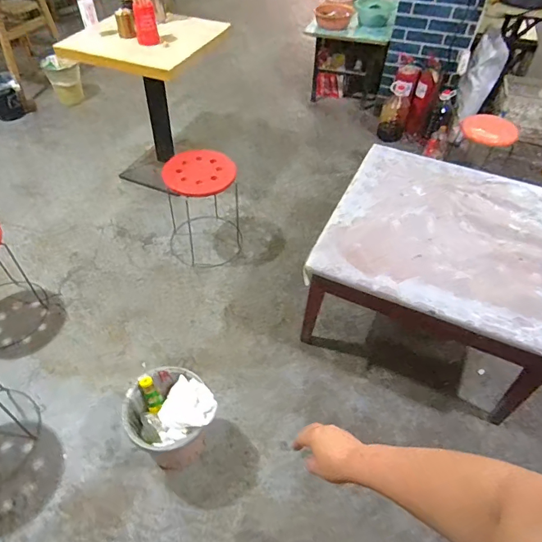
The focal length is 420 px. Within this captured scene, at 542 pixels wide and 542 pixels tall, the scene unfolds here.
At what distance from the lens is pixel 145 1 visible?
173.0 centimetres

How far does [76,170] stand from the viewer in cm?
244.5

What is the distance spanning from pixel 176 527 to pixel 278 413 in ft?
1.560

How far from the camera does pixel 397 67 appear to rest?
2.602 m

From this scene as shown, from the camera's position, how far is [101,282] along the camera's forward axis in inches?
71.64

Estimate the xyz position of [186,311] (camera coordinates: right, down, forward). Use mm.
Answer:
(-354, 169, 1726)

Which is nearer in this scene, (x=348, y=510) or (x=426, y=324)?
(x=348, y=510)

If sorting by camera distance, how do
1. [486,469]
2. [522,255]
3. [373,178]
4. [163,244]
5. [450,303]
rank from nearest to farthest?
1. [486,469]
2. [450,303]
3. [522,255]
4. [373,178]
5. [163,244]

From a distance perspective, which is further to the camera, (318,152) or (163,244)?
(318,152)

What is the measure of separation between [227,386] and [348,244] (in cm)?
69.0

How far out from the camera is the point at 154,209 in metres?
2.266

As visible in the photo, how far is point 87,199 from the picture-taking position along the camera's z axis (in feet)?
7.560

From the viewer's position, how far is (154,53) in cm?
181.1

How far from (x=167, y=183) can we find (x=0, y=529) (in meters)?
1.288

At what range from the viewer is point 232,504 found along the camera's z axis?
4.093 ft

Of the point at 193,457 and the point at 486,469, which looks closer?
the point at 486,469

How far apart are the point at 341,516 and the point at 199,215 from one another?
1.508 metres

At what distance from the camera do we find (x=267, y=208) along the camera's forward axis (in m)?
2.184

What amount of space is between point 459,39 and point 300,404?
226.4 centimetres

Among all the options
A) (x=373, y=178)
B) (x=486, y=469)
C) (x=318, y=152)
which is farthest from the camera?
(x=318, y=152)

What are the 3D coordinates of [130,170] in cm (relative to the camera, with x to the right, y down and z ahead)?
(-81.8, -58.4, 238.6)

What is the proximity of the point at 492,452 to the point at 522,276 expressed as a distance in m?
0.602

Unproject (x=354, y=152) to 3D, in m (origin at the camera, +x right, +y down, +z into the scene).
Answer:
(0.499, -0.712, 2.539)
